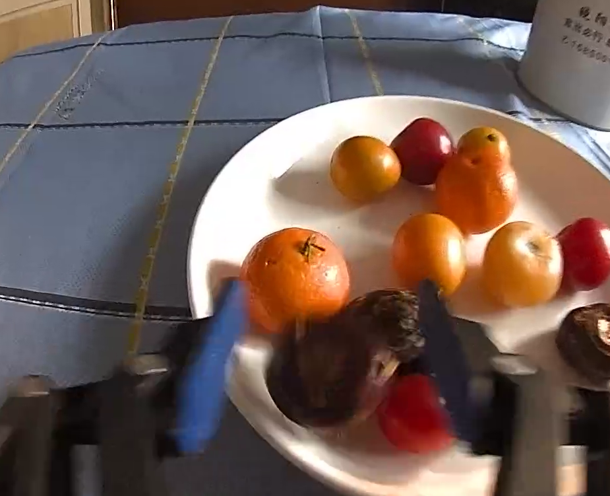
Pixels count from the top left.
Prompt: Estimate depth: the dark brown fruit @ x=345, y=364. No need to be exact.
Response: 13 centimetres

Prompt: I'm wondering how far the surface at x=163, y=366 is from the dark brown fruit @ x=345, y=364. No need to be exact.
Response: 7 centimetres

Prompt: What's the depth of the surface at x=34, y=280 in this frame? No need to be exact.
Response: 20 centimetres

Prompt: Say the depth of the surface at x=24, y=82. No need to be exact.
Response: 34 centimetres

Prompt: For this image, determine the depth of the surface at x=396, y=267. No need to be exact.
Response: 18 centimetres

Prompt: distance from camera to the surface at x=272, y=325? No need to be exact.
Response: 16 centimetres

